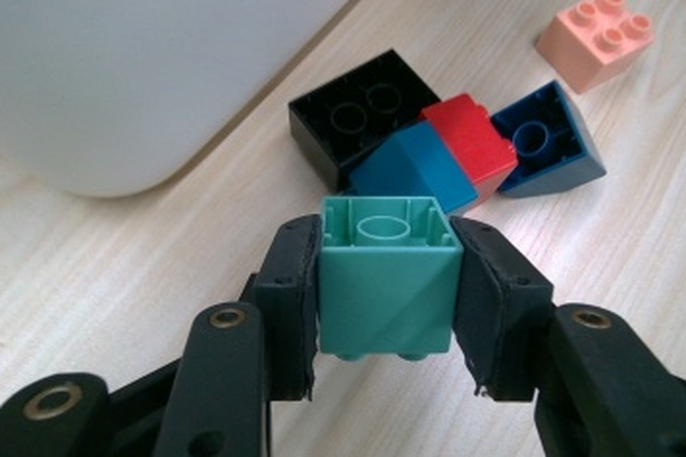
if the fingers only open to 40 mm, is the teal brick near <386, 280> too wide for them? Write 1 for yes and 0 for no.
0
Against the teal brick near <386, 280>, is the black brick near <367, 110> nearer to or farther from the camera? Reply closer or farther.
farther
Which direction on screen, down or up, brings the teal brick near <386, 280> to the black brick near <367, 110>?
up
